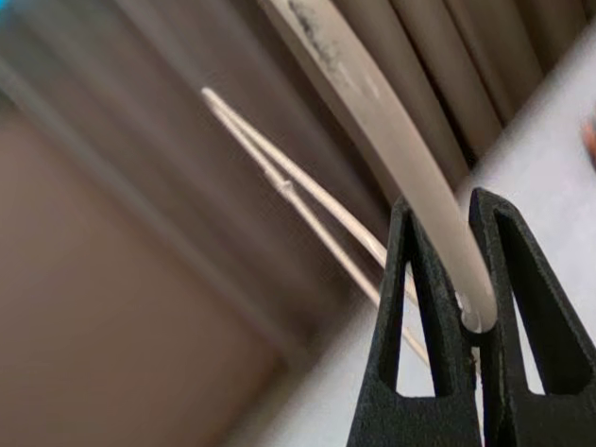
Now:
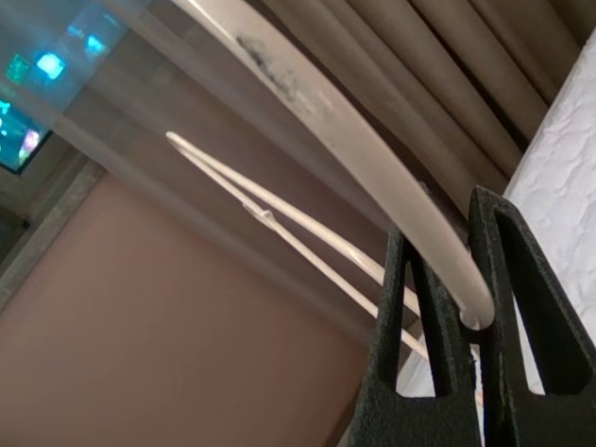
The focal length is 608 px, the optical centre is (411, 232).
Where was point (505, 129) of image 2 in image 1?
[458, 144]
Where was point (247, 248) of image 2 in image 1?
[165, 223]
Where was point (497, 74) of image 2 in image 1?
[463, 91]
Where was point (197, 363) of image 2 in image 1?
[85, 340]
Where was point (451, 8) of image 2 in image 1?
[429, 13]
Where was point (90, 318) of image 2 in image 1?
out of view
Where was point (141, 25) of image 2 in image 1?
out of view
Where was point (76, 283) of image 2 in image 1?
out of view
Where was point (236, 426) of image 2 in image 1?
[117, 415]
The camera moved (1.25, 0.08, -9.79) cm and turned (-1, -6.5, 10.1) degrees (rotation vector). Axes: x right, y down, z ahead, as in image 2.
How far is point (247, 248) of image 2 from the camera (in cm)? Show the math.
Match in image 1: (165, 223)
Lens distortion: small
Without the rotation = (165, 223) rotated by (1, 6.5, -10.1) degrees = (243, 249)
Parallax in x = 243 - 247 = -4 px, too small to triangulate
Depth by eye ≈ 172.3 cm
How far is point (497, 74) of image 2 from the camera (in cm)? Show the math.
Match in image 1: (463, 91)
Lens distortion: small
Without the rotation = (463, 91) rotated by (1, 6.5, -10.1) degrees = (506, 65)
Parallax in x = 506 - 497 = 9 px, too small to triangulate
Depth by eye ≈ 183.7 cm
